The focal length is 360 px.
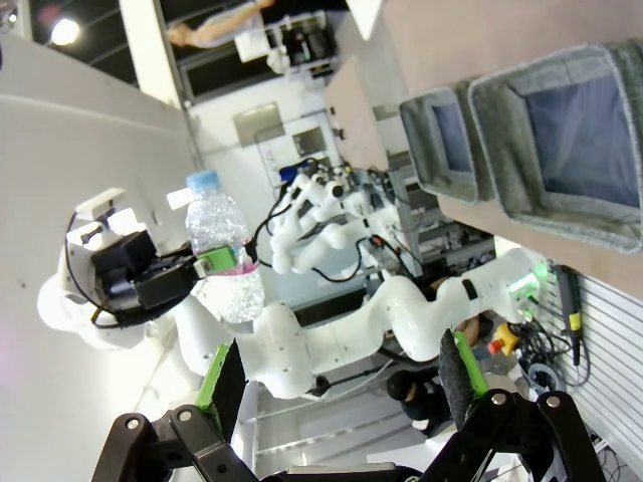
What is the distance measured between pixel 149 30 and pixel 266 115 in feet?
7.850

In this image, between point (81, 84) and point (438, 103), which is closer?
point (438, 103)

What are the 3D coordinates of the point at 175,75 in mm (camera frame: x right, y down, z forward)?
(-2196, -2675, 4920)

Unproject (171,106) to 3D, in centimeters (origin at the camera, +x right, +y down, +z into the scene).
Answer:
(-211.3, -205.7, 472.8)

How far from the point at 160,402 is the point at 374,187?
77.14 inches

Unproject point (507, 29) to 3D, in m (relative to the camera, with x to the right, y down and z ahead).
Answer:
(0.290, -0.338, 0.438)

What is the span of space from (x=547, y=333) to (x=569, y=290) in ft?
0.523

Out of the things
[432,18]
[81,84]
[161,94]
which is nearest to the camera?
[432,18]

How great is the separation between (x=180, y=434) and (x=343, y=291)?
5.749 m

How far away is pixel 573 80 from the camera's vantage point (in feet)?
1.154

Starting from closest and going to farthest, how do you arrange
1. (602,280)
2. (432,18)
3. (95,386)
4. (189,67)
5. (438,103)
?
(602,280) → (432,18) → (438,103) → (95,386) → (189,67)

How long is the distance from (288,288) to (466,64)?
5.272m

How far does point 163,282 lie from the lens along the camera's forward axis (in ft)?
1.139

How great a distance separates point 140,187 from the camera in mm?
3207

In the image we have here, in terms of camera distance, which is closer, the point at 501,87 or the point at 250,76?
the point at 501,87

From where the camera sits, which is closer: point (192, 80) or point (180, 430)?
point (180, 430)

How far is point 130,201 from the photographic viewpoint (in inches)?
114.73

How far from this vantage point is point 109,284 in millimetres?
385

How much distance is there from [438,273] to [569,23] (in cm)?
183.2

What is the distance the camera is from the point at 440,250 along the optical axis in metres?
2.127

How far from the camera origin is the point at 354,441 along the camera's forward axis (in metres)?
3.590

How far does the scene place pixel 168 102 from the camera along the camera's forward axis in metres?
4.764

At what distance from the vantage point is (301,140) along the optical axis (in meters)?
5.739
